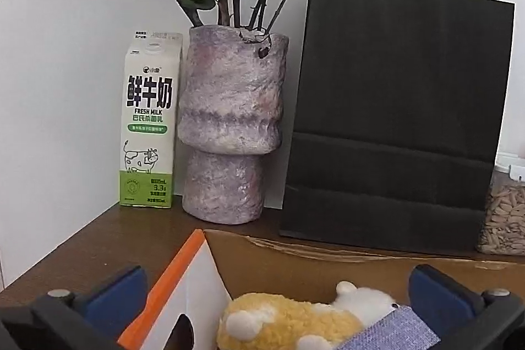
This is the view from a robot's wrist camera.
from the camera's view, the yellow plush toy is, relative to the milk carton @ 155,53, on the right.
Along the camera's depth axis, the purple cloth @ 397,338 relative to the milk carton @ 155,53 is closer.
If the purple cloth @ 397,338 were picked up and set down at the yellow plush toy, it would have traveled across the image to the left.
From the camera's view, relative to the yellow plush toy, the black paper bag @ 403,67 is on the right.
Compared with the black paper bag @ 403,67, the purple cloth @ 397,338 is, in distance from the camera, closer.
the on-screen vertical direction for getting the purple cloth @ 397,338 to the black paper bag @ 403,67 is up
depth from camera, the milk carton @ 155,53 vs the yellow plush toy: farther
